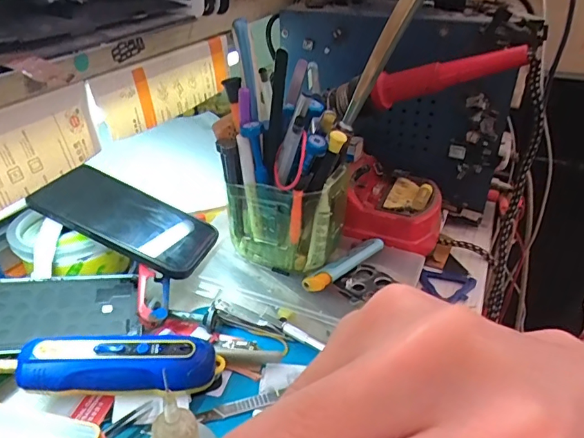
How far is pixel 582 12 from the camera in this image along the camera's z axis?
62.3 cm

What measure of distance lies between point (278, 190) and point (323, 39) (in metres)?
0.181

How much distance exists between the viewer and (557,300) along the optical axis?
2.960 ft

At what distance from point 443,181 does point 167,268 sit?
289 millimetres

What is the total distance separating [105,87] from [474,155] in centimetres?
32.9

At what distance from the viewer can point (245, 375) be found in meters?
0.328

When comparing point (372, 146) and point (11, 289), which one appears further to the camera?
point (372, 146)

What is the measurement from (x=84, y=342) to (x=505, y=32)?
39.8 centimetres

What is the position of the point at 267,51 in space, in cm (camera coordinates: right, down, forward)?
(-2.9, -20.0, 56.0)

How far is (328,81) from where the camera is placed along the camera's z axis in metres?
0.457

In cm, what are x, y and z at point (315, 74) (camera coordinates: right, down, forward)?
(2.1, -13.2, 42.8)

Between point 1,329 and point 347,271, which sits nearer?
point 1,329

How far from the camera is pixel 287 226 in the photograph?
0.357 meters

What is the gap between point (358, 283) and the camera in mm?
367

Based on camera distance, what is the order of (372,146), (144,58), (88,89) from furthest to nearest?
(372,146) → (144,58) → (88,89)

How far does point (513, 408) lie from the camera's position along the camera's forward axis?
0.276ft

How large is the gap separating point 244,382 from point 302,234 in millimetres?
117

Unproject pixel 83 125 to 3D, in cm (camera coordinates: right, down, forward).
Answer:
(-12.5, -5.6, 28.2)

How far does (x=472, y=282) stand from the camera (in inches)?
16.58

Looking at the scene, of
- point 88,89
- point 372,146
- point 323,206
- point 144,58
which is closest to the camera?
point 88,89

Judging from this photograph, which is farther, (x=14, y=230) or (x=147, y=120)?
(x=14, y=230)

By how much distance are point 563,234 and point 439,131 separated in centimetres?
48.2

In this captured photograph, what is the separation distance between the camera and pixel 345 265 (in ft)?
1.221
